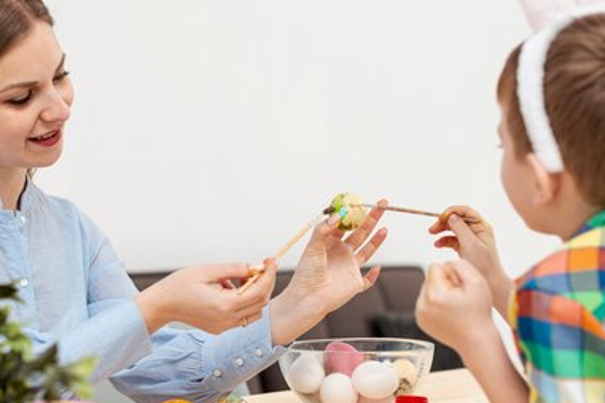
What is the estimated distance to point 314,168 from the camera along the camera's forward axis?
3.48 metres

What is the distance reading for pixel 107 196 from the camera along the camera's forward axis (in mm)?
3072

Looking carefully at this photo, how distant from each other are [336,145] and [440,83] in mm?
457

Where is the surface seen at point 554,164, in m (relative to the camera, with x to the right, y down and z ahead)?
(0.27, -0.04, 1.33)

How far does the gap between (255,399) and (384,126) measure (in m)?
1.69

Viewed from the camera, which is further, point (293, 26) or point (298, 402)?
point (293, 26)

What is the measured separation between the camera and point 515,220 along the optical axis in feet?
13.1

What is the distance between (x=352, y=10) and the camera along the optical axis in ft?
11.6

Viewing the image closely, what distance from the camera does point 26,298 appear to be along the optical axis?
1959 mm

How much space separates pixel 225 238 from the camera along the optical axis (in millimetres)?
3295

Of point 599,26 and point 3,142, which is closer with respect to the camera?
point 599,26

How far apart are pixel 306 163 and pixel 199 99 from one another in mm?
402

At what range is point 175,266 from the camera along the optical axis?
320 centimetres

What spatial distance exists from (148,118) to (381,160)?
2.63 ft

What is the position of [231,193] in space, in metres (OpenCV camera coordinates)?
(-0.19, -0.02, 3.31)

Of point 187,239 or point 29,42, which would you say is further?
point 187,239

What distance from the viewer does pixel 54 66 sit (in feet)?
6.44

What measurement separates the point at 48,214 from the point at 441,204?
1.91m

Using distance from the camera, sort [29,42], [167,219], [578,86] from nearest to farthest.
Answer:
1. [578,86]
2. [29,42]
3. [167,219]

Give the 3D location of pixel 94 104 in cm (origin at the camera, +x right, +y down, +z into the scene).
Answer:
(-51, -24, 303)

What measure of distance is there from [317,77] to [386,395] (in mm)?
1767

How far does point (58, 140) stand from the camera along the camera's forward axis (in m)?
1.97

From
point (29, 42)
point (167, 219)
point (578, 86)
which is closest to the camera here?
point (578, 86)
